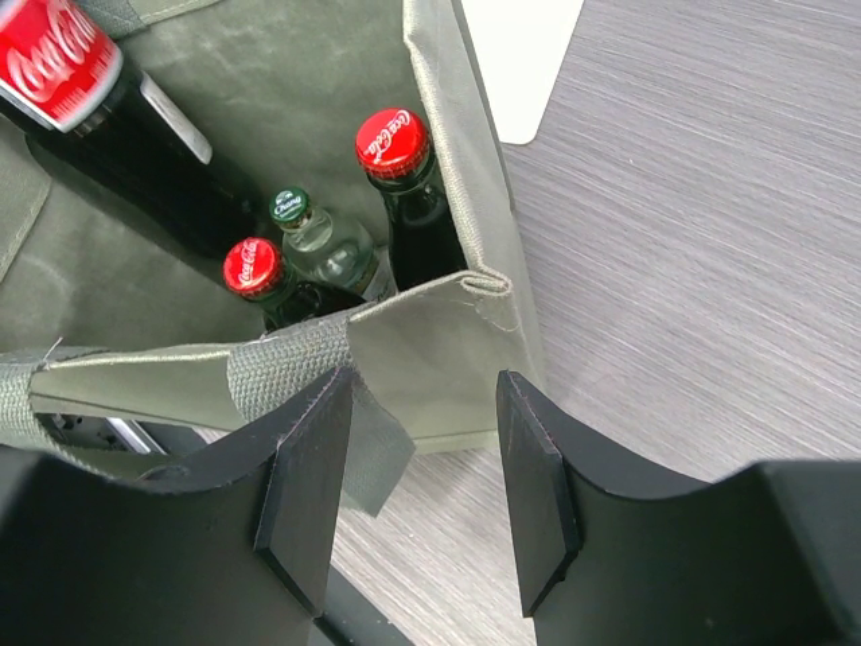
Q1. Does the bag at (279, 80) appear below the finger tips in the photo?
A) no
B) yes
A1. A

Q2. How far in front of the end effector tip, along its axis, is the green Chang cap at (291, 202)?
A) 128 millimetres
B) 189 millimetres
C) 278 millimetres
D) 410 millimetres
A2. B

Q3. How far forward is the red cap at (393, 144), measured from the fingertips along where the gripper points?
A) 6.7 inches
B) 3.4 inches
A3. B

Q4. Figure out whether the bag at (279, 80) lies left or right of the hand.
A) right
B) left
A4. B

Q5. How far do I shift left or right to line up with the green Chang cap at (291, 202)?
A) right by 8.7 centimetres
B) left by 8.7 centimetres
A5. B

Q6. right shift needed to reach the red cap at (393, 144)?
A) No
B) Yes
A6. A

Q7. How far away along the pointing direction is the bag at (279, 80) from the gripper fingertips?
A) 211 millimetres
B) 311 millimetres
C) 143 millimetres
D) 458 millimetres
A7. A

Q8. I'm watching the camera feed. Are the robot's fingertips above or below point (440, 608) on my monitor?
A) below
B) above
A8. B

